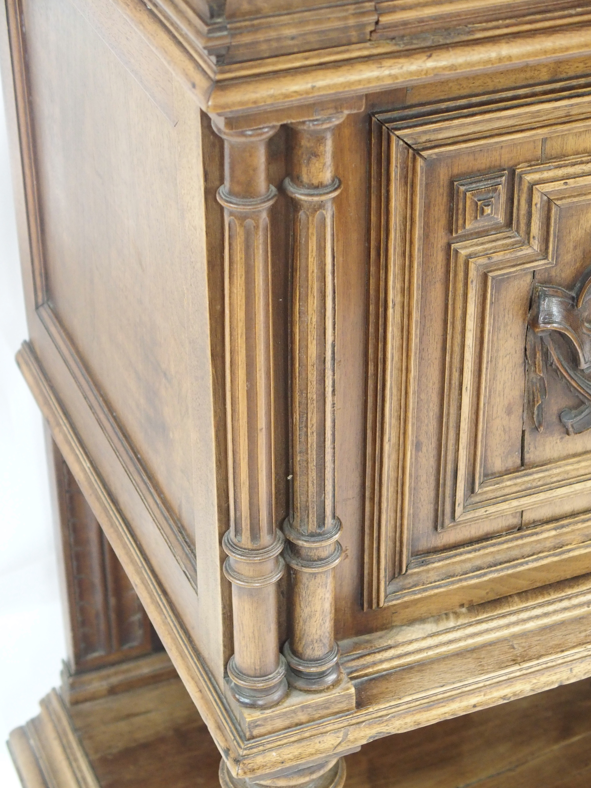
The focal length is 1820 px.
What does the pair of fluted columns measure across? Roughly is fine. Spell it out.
eight centimetres

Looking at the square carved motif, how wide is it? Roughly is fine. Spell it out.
five centimetres

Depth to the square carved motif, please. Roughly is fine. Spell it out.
one hundred forty centimetres

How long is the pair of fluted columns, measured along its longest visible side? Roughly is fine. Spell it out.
forty-four centimetres

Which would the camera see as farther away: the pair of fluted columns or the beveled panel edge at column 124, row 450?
the beveled panel edge

